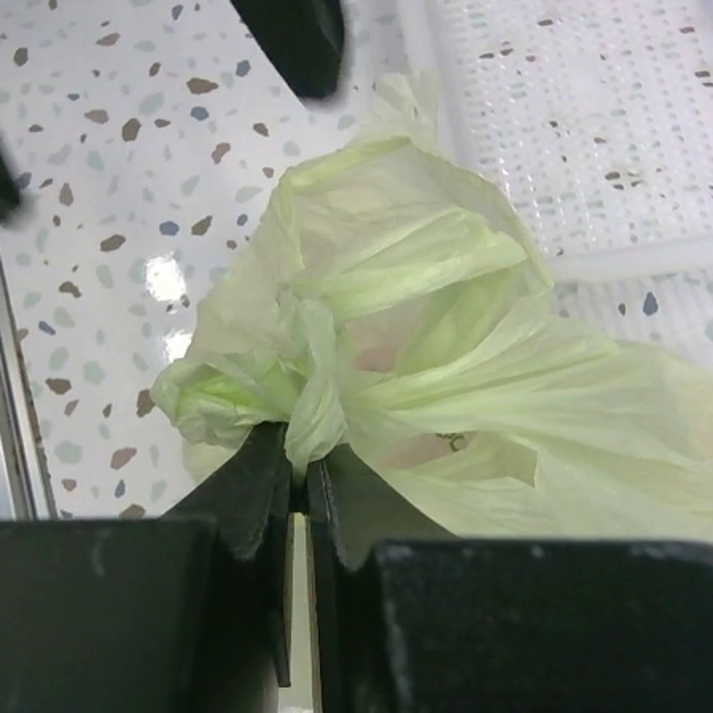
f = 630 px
If the gripper moves 19 centimetres in the direction it points, is it still short of the white basket at (x=611, y=93), or not? Format: JSON

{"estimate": true}

To grab the white basket at (x=611, y=93), do I steer left or right? Format: JSON

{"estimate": "right"}

